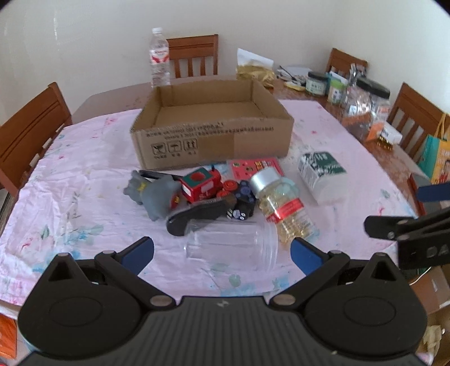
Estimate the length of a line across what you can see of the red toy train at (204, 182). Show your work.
Actual size ≈ 5.1 cm
Edges: (181, 189), (221, 178)
Size in pixels = √((221 - 181)² + (189 - 178)²) = 41 px
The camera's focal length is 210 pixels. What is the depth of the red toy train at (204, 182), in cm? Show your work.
Depth = focal length · actual size / size in pixels = 210 · 5.1 / 41 = 26.1 cm
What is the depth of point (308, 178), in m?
0.29
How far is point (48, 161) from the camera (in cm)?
35.2
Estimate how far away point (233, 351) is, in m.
0.04
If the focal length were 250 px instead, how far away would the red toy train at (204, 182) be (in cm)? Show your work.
Depth = focal length · actual size / size in pixels = 250 · 5.1 / 41 = 31.1 cm
